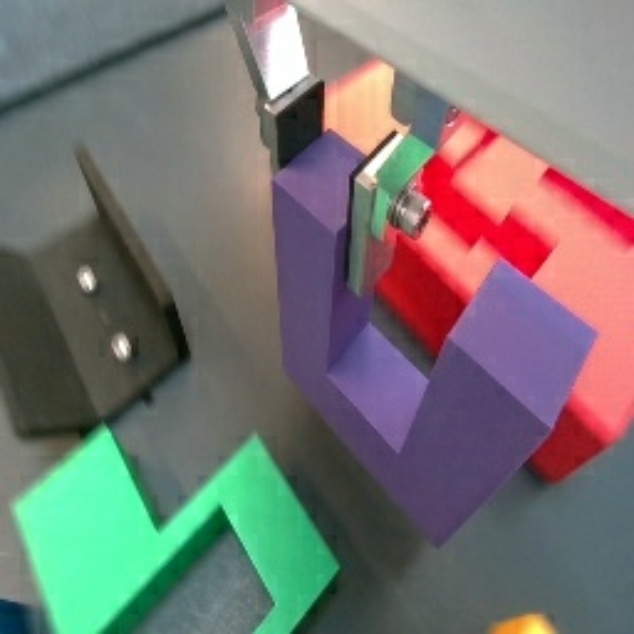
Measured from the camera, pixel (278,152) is 5.5 inches away.
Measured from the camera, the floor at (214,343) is 9.8 inches away.
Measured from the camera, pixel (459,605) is 7.5 inches away.
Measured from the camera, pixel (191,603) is 7.3 inches away.
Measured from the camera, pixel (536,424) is 4.0 inches away.
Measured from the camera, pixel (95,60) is 14.5 inches away.
